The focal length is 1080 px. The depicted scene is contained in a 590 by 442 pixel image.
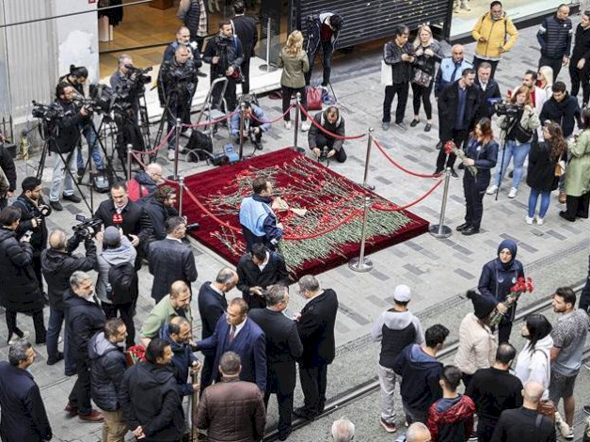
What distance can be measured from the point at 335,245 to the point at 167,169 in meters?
3.14

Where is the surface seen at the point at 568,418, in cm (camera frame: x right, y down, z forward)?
(268, 193, 1048)

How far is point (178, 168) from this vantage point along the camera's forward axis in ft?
51.0

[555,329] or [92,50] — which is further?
[92,50]

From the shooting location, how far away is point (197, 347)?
962 centimetres

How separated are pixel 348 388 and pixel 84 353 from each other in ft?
9.30

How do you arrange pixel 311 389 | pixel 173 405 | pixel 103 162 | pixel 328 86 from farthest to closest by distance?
pixel 328 86, pixel 103 162, pixel 311 389, pixel 173 405

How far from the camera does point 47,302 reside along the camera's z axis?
12.2 m

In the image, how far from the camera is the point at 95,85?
14603 millimetres

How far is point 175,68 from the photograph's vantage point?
596 inches

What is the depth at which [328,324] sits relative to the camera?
997 cm

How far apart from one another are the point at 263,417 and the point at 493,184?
7.87m

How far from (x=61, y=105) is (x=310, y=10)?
612 centimetres

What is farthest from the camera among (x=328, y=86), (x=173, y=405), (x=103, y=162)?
(x=328, y=86)

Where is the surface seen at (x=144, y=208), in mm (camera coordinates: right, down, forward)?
(-1644, -139, 11767)

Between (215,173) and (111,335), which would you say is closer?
(111,335)

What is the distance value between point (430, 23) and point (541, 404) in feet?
42.5

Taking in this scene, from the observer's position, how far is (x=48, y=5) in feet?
49.0

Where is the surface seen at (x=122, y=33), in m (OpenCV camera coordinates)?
(-3.10, -3.38, 19.39)

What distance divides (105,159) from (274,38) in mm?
5252

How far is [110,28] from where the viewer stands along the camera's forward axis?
18908 millimetres

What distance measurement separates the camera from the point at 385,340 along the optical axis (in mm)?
9965

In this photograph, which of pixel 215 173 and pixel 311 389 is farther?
pixel 215 173
